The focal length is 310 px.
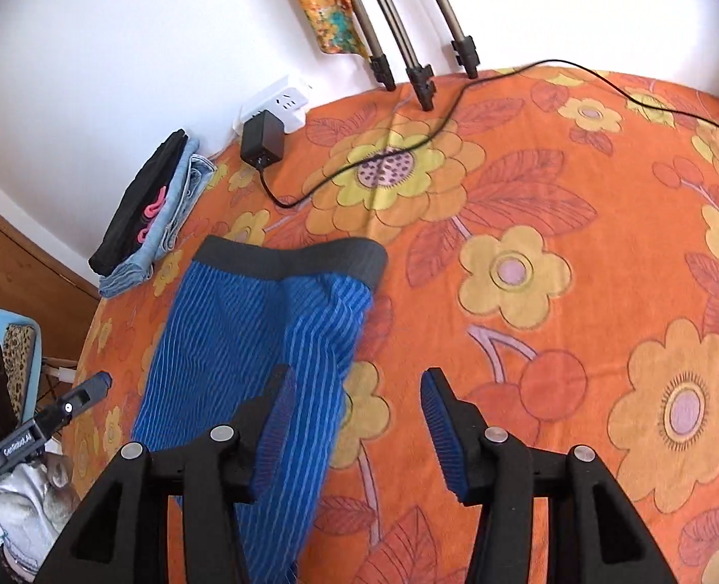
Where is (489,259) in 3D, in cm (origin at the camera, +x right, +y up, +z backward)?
(7.9, 2.0, -18.0)

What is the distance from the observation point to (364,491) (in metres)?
0.14

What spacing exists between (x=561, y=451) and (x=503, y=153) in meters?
0.21

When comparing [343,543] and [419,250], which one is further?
[419,250]

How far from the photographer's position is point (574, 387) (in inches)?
4.95

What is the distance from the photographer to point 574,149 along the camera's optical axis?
7.49 inches

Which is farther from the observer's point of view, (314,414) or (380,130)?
(380,130)

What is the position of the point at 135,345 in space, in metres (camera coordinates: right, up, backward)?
(-0.276, -0.066, -0.313)

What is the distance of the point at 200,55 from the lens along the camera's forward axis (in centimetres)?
31.4

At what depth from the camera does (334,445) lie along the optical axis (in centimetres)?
16.3

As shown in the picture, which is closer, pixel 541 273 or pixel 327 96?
pixel 541 273

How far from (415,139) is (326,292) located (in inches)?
7.15

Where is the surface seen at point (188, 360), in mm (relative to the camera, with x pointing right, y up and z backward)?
(-140, -56, -226)

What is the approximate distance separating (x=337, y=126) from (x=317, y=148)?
4.2 cm

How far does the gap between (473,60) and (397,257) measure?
0.27 meters

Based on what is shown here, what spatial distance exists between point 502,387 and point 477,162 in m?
0.17

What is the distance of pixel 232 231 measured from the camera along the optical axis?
0.32 metres

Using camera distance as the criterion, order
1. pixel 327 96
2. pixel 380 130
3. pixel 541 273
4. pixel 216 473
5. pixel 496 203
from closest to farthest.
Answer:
pixel 216 473, pixel 541 273, pixel 496 203, pixel 380 130, pixel 327 96

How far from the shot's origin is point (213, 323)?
0.23 meters

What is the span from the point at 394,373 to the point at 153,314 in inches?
12.16

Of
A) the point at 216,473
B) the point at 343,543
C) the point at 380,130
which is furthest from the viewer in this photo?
the point at 380,130

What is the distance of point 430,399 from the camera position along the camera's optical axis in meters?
0.09

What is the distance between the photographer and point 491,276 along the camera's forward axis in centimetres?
17.4
